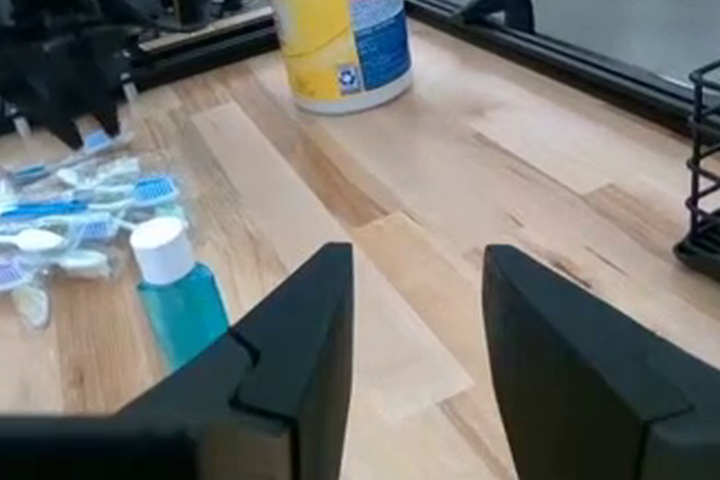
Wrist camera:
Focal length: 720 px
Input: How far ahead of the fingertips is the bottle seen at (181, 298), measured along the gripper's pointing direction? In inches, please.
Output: The bottle seen at (181, 298): 6.6 in.
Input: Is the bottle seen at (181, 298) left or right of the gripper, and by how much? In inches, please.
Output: About 3.2 in left.
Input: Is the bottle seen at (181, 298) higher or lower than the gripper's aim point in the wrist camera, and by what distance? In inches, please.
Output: Estimate: 4.3 in down.
